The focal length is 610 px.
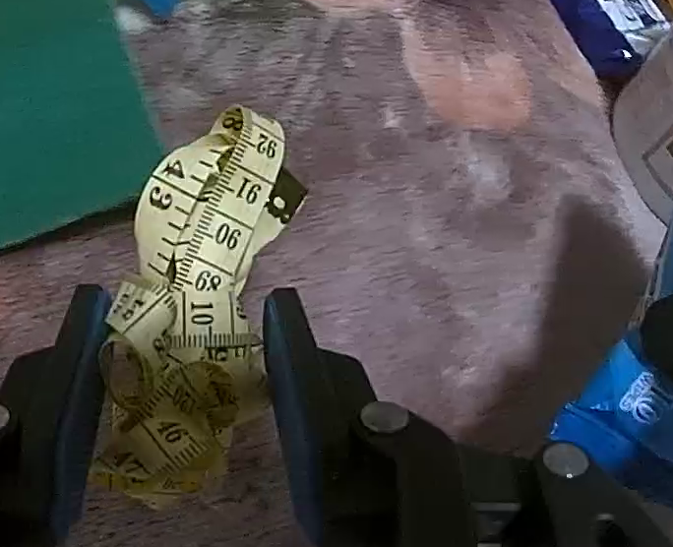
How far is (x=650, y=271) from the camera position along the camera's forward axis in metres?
0.260

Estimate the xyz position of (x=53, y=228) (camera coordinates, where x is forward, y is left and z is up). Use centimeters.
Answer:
(18.3, 9.2, 1.3)

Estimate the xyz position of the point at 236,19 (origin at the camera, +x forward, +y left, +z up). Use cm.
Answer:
(24.1, 4.1, 10.8)

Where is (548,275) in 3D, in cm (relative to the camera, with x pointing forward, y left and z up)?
(23.7, -8.7, -0.4)

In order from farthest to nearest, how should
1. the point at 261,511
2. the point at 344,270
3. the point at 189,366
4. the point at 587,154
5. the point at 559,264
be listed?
the point at 587,154 → the point at 559,264 → the point at 344,270 → the point at 261,511 → the point at 189,366

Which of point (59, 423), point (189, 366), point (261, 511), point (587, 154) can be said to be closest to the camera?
point (59, 423)

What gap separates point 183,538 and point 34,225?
0.111 m

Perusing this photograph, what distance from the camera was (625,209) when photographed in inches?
10.52

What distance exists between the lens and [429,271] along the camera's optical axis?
223 mm

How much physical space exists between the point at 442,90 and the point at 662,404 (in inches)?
6.73

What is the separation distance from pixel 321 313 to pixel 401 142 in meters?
0.081

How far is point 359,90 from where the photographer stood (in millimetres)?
247

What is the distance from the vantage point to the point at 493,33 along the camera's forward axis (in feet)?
0.913

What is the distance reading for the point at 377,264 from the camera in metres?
0.219

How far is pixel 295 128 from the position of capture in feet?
0.769

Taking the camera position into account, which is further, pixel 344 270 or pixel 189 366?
pixel 344 270

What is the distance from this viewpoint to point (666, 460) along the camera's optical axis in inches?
5.49

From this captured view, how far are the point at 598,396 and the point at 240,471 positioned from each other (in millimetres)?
105

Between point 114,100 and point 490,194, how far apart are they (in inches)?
5.94

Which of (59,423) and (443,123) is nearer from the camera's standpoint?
(59,423)

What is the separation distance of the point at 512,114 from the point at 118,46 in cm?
17.4

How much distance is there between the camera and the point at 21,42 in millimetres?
180
